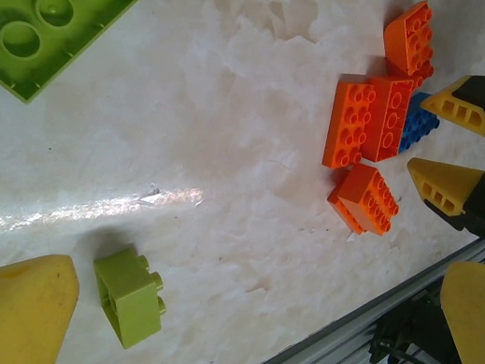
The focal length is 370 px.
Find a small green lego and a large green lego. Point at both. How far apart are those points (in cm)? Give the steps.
Small green lego: at (130, 297), depth ~ 16.5 cm
Large green lego: at (49, 3), depth ~ 13.0 cm
Offset in the image plane ~ 12.0 cm
Depth offset = 16.5 - 13.0 = 3.5 cm
Total distance = sqrt(offset in the image plane**2 + depth offset**2) = sqrt(12.0**2 + 3.5**2) = 12.5 cm
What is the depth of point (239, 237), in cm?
24.5
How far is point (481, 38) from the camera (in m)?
0.394
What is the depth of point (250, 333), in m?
0.289
